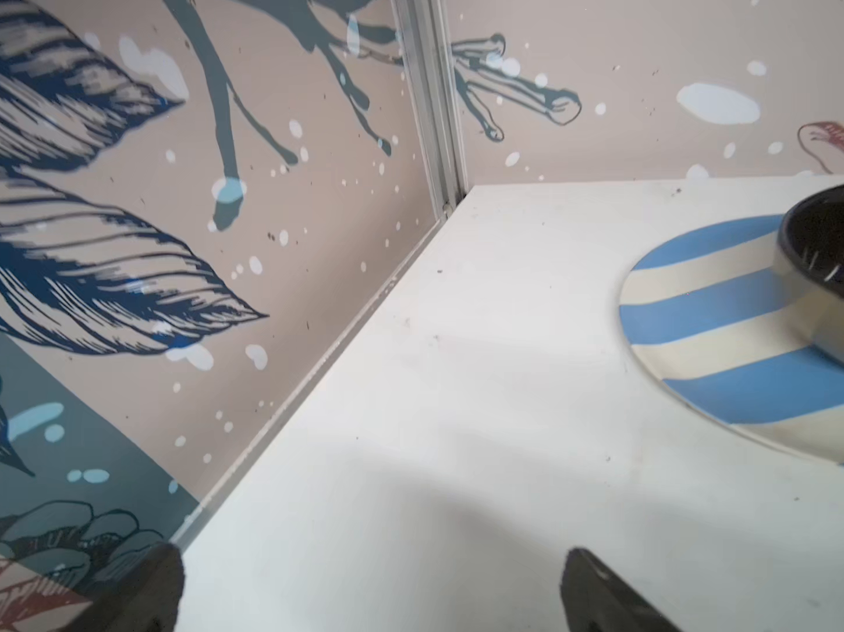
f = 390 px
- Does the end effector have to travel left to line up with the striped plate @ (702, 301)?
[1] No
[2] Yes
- 1
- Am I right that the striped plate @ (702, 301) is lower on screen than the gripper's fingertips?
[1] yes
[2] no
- 2
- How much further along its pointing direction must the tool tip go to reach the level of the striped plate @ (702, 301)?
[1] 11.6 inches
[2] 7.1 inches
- 2
